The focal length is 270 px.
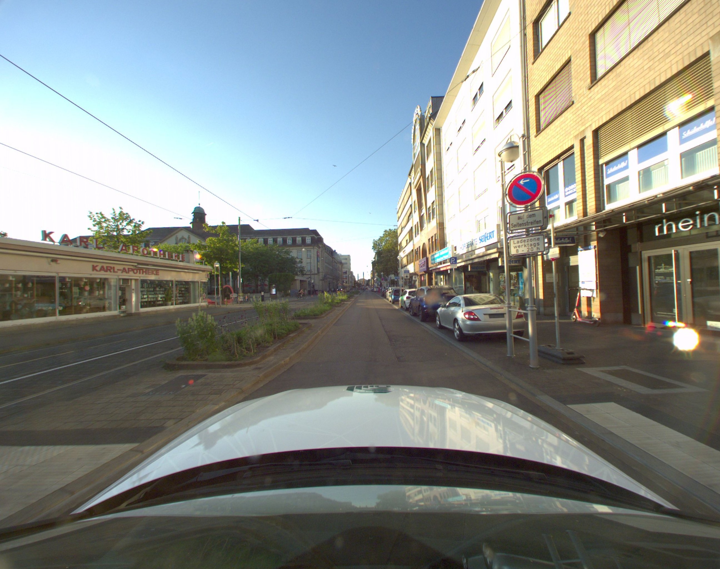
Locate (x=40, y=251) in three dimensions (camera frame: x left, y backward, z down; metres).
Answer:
(15.27, -12.68, -1.46)

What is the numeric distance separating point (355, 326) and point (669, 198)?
9.57 m

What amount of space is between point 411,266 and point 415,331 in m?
32.3

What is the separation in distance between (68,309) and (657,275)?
2657 cm

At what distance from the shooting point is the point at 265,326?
24.5ft

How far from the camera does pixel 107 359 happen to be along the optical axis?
21.4 ft

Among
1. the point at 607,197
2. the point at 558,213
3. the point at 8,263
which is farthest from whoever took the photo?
the point at 8,263

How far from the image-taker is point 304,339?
8.03m

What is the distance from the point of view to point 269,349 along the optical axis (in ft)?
20.5

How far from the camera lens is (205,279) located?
2646cm

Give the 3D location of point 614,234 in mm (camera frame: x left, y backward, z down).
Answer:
(-8114, -8765, -1560)

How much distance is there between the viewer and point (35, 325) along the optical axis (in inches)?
501

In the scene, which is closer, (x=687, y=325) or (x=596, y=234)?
(x=687, y=325)

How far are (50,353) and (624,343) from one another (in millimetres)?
14762

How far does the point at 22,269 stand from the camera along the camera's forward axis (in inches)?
485

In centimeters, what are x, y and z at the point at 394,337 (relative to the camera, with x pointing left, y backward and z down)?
(-94, -873, 173)

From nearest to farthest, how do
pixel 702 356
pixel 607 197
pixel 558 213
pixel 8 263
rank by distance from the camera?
pixel 702 356 → pixel 607 197 → pixel 558 213 → pixel 8 263

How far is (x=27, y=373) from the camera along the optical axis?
215 inches

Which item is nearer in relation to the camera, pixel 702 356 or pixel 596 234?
pixel 702 356

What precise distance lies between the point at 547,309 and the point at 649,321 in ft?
10.3

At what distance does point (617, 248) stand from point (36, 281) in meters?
28.6

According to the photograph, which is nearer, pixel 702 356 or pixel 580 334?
pixel 702 356

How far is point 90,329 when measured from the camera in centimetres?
1267
